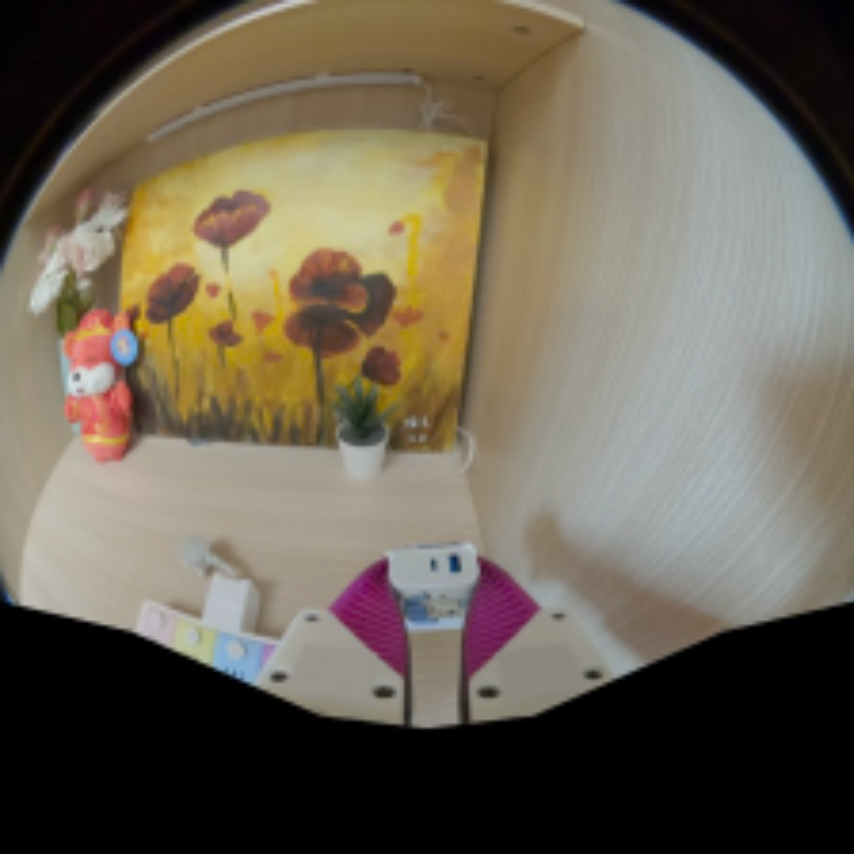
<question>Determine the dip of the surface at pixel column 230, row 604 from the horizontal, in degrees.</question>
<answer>1</answer>
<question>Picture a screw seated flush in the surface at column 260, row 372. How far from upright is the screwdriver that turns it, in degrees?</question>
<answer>79</answer>
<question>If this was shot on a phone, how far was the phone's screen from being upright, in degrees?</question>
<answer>37</answer>
